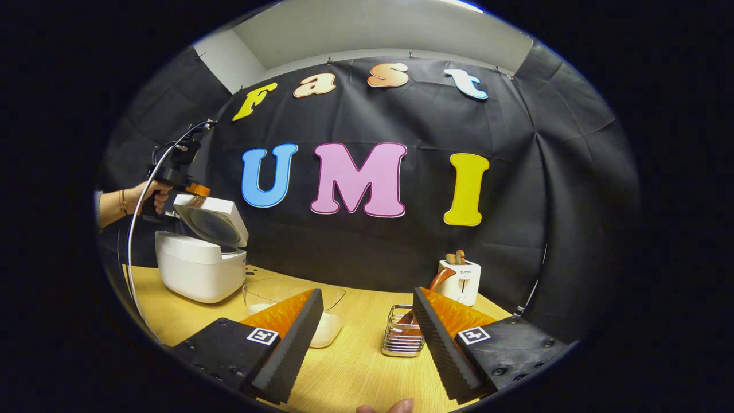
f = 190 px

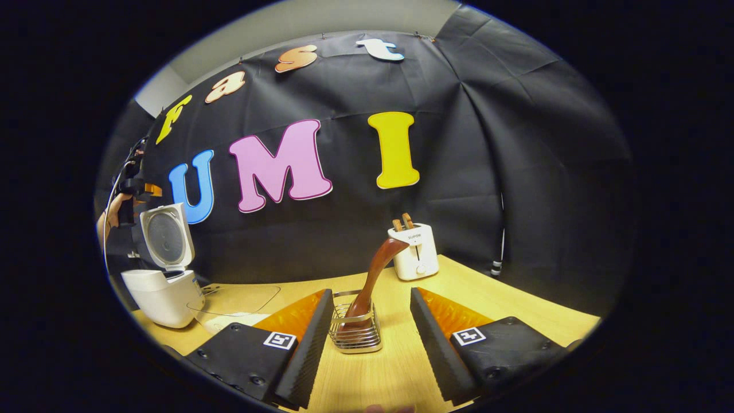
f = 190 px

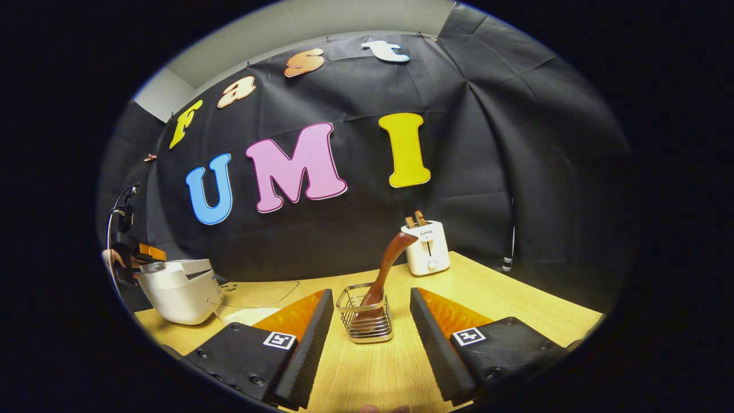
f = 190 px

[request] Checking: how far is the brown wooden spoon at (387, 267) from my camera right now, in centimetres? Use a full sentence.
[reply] The photo places the brown wooden spoon at (387, 267) at a depth of 25.1 cm.
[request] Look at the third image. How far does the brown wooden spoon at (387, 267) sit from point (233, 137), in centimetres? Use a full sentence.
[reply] The brown wooden spoon at (387, 267) lies at a distance from point (233, 137) of about 83.8 cm.
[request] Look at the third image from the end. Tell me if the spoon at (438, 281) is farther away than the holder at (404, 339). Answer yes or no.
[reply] yes
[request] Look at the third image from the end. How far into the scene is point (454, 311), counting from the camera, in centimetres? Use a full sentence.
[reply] From where the picture was taken, point (454, 311) is about 9.5 cm away.
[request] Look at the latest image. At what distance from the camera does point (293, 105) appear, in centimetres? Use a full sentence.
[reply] Relative to the camera, point (293, 105) sits at a depth of 60.2 cm.
